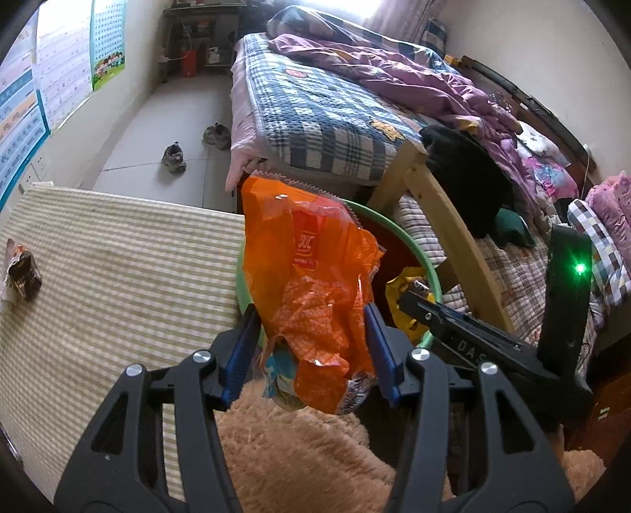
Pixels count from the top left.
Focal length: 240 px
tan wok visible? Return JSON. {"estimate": false}
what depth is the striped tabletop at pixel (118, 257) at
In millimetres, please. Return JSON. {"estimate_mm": 225}
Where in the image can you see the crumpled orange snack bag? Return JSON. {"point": [316, 276]}
